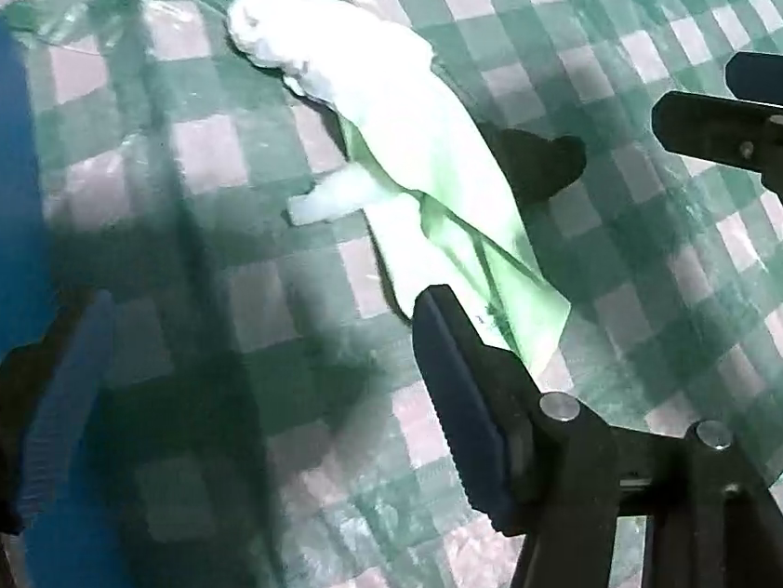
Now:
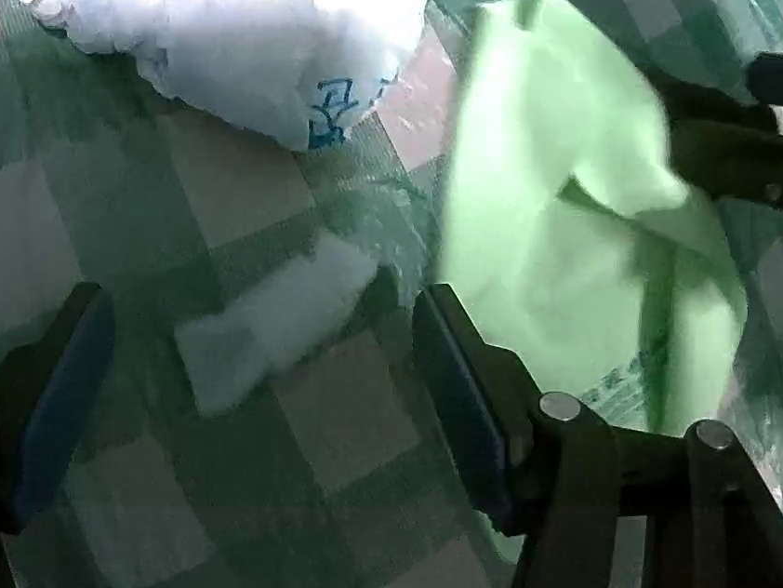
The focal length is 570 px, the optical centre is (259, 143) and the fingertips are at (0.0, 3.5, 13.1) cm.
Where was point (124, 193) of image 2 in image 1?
[272, 140]
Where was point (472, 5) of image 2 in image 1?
[467, 74]
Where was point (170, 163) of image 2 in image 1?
[297, 129]
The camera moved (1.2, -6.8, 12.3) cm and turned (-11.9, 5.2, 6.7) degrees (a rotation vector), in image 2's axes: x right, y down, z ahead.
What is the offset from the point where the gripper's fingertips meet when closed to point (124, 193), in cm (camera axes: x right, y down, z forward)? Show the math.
Match in image 1: (272, 140)
Lens distortion: small
Corrected for the turn = (272, 140) rotated by (11.9, -5.2, -6.7) degrees = (212, 21)
Disparity in y = 21 − 193 = -172 px
Pixels from centre = 21 − 143 = -122 px
Depth = (focal length × move down − pixels from centre × move ahead) / disparity = (570 × (-6.8) − (-122) × 12.3) / (-172) = (-3876 − (-1500.6)) / (-172) = -2375.4 / (-172) = 13.8 cm
Right of the camera = (x − centre x) × depth / focal length = (124 − 259) × 13.8 / 570 = -3.3 cm
Down from the camera = (y − centre y) × depth / focal length = (193 − 143) × 13.8 / 570 = 1.2 cm
Offset = (right, down, depth) − fingertips = (-3.3, 1.2, 13.8) − (0.0, 3.5, 13.1) = (-3.3, -2.3, 0.7) cm
If I closed now, would that point be between the fingertips? no
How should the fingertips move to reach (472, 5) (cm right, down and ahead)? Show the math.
Match in image 1: (467, 74)
Lens distortion: large, but it has little effect on this depth
Corrected for the turn = (467, 74) rotated by (11.9, -5.2, -6.7) degrees = (403, -69)
Disparity in y = -69 − 5 = -74 px
Pixels from centre = -69 − 143 = -212 px
Depth = (focal length × move down − pixels from centre × move ahead) / disparity = (570 × (-6.8) − (-212) × 12.3) / (-74) = (-3876 − (-2607.6)) / (-74) = -1268.4 / (-74) = 17.1 cm
Right of the camera ≈ 6.9 cm
Down from the camera ≈ -4.5 cm
Offset = (right, down, depth) − fingertips = (6.9, -4.5, 17.1) − (0.0, 3.5, 13.1) = (6.9, -8.0, 4.0) cm
If I closed now, would that point be between the fingertips? no
